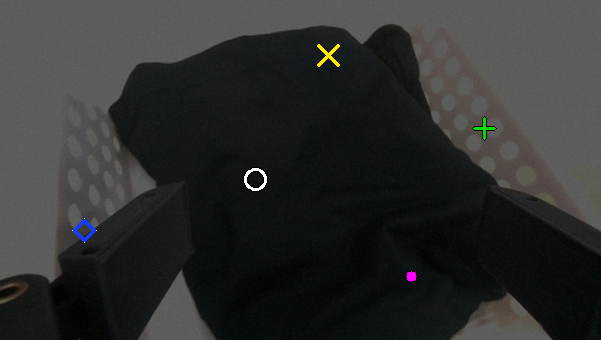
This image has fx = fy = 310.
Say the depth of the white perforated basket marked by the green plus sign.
17.0 cm
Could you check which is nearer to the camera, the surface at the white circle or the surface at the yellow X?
The surface at the white circle
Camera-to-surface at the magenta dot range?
14.7 cm
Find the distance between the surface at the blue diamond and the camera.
10.9 cm
